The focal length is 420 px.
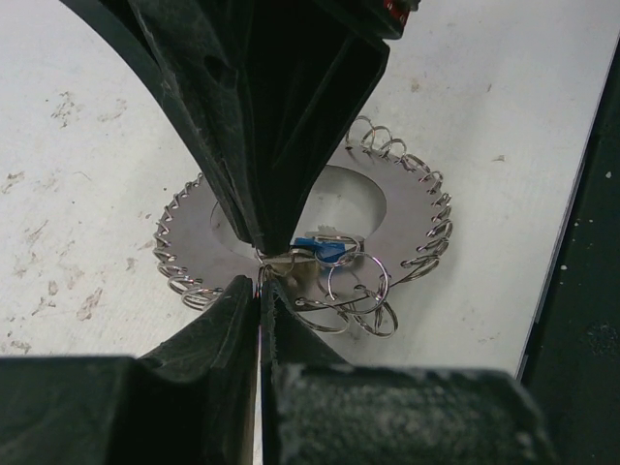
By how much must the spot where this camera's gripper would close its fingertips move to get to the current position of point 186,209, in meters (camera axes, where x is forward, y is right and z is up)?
(0.054, -0.043, 0.030)

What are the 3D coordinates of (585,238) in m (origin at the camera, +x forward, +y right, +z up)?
(0.218, 0.135, -0.003)

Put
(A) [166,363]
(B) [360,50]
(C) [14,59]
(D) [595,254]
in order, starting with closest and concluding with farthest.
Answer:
(A) [166,363], (B) [360,50], (D) [595,254], (C) [14,59]

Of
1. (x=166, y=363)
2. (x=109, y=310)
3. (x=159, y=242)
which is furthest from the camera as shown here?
(x=109, y=310)

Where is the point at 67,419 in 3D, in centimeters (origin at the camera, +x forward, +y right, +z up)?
(2.9, -1.8, -1.4)

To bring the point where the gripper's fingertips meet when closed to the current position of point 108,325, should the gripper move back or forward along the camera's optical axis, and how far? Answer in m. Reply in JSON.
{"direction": "forward", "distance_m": 0.089}

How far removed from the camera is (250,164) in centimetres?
11.9

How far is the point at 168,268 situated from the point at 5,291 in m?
0.15

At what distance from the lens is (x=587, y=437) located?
0.18 m

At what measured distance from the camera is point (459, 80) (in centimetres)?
26.7

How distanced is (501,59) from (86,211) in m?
0.28

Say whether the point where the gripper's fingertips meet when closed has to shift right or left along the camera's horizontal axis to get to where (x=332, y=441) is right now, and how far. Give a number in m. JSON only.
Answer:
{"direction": "right", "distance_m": 0.020}

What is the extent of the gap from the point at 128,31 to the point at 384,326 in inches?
6.76

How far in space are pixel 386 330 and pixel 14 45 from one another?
1.357 feet

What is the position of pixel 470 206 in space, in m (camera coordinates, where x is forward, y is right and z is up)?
(0.233, 0.085, 0.014)

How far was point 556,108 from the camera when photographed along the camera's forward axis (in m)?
0.25

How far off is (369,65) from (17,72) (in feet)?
1.19

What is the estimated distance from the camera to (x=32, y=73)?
34.4cm

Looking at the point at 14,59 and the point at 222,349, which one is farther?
the point at 14,59

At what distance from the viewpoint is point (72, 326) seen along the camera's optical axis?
24.0 centimetres

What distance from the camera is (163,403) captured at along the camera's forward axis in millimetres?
44

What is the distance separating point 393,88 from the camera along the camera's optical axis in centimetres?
27.4

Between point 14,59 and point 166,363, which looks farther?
point 14,59

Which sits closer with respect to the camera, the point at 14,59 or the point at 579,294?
the point at 579,294

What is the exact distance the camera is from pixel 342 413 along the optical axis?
0.103 ft

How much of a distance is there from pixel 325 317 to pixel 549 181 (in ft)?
0.46

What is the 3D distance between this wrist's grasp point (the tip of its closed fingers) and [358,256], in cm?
4.9
